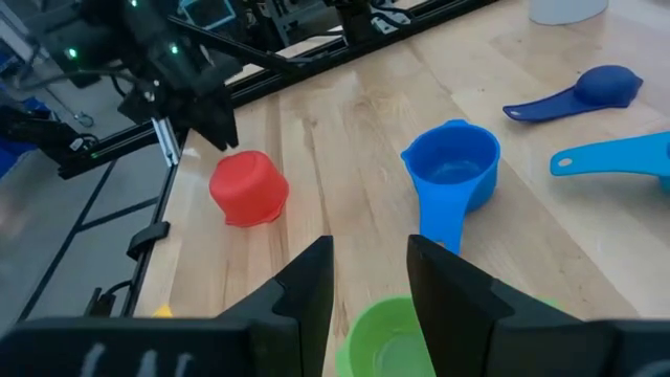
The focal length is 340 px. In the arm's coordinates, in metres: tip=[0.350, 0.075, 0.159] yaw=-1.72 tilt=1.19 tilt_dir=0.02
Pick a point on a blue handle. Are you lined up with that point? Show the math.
Blue handle: pixel (635, 155)
Spot straight below the gripper: below the picture
Error right in the picture ≈ 0.171 m
Error up in the picture ≈ 0.132 m
Picture right, in the arm's axes = (cos(yaw), sin(yaw)) = (cos(-1.72), sin(-1.72)) = (-0.149, -0.989)
Picture up, in the arm's axes = (-sin(yaw), cos(yaw)) = (0.989, -0.149)
Move = error right × picture right + error up × picture up = 0.171 × (-0.149, -0.989) + 0.132 × (0.989, -0.149) = (0.105, -0.189) m
Goal = tip + move = (0.350, 0.075) + (0.105, -0.189) = (0.455, -0.114) m
Distance to move = √(0.105² + (-0.189)²) = 0.216 m
Lined up (within 0.02 m)? 0.216 ≥ 0.02, so no
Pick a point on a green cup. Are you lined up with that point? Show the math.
Green cup: pixel (384, 351)
Spot straight below the gripper: below the picture
Error right in the picture ≈ -0.038 m
Error up in the picture ≈ 0.025 m
Picture right, in the arm's axes = (cos(yaw), sin(yaw)) = (cos(-1.72), sin(-1.72)) = (-0.149, -0.989)
Picture up, in the arm's axes = (-sin(yaw), cos(yaw)) = (0.989, -0.149)
Move = error right × picture right + error up × picture up = -0.038 × (-0.149, -0.989) + 0.025 × (0.989, -0.149) = (0.030, 0.034) m
Goal = tip + move = (0.350, 0.075) + (0.030, 0.034) = (0.380, 0.109) m
Distance to move = √(0.030² + 0.034²) = 0.045 m
Lined up (within 0.02 m)? 0.045 ≥ 0.02, so no
